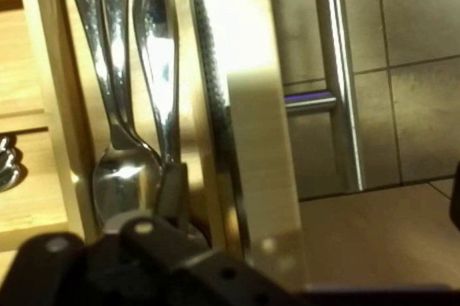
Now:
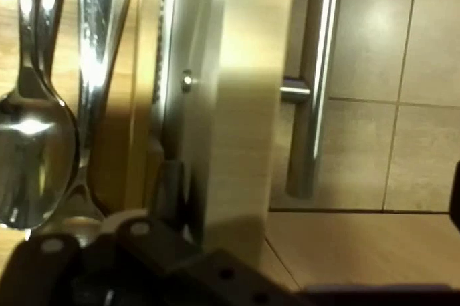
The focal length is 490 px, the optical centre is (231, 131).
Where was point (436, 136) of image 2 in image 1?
out of view
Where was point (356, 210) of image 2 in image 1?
out of view
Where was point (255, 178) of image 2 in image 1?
moved
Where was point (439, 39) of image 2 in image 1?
out of view
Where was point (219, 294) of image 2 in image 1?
on the gripper
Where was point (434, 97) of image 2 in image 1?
out of view
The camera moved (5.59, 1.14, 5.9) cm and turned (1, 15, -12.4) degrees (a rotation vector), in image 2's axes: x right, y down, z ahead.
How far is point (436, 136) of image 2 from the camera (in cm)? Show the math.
Same point in image 1: out of view, so can't triangulate
Depth ~ 104.5 cm
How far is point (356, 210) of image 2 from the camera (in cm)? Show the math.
Same point in image 1: out of view, so can't triangulate
Depth ~ 103.3 cm
